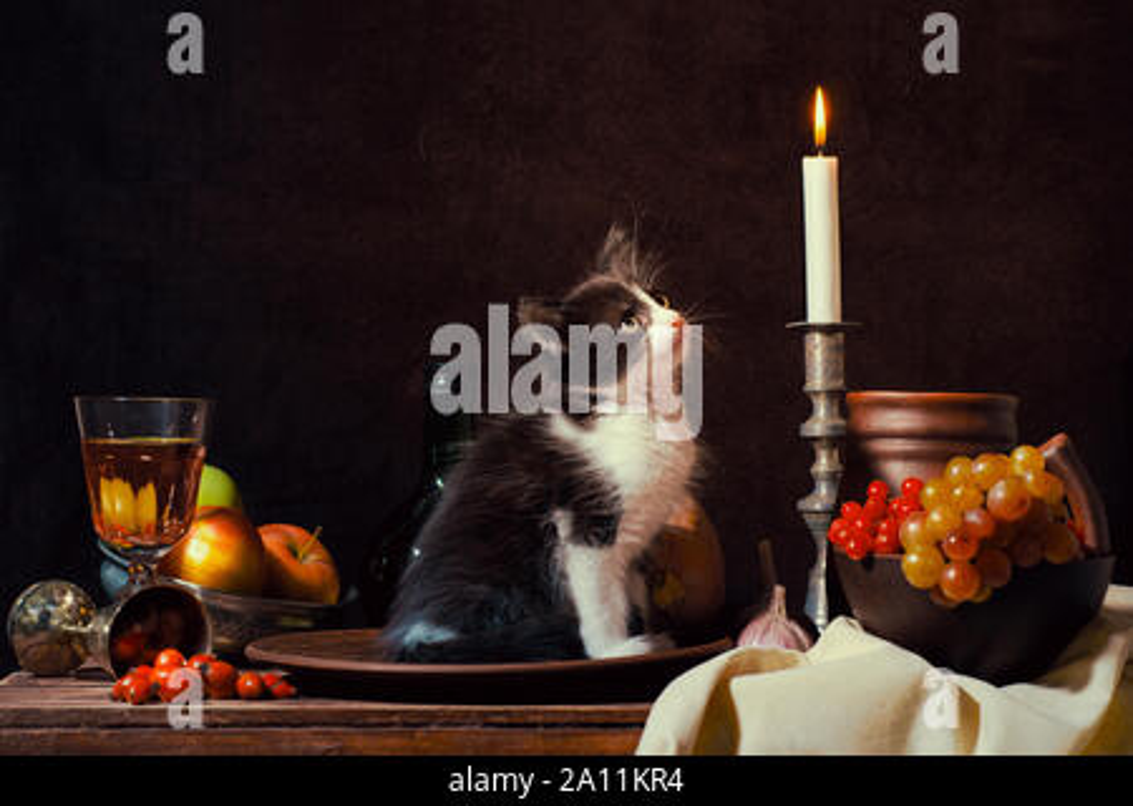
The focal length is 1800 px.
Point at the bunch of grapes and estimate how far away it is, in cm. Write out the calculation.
Location: (985, 525)
Edge pixels: (857, 557), (1063, 492)
Size in pixels = √((1063 − 857)² + (557 − 492)²) = 216 px
Real size ≈ 11.1 cm
Distance = focal length × real size / size in pixels = 1800 × 11.1 / 216 = 92.5 cm
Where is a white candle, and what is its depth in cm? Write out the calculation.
Location: (822, 227)
Edge pixels: (819, 89), (824, 321)
Size in pixels = √((824 − 819)² + (321 − 89)²) = 232 px
Real size ≈ 13.8 cm
Distance = focal length × real size / size in pixels = 1800 × 13.8 / 232 = 107.1 cm
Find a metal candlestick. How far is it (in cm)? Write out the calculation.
Location: (824, 447)
Edge pixels: (819, 630), (827, 323)
Size in pixels = √((827 − 819)² + (630 − 323)²) = 307 px
Real size ≈ 18.4 cm
Distance = focal length × real size / size in pixels = 1800 × 18.4 / 307 = 107.9 cm
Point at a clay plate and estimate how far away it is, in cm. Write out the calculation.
Location: (472, 681)
Edge pixels: (245, 651), (723, 651)
Size in pixels = 723 − 245 = 478 px
Real size ≈ 25.5 cm
Distance = focal length × real size / size in pixels = 1800 × 25.5 / 478 = 96.0 cm
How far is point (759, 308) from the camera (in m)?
1.411
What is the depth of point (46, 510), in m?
1.395
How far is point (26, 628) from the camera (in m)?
1.078
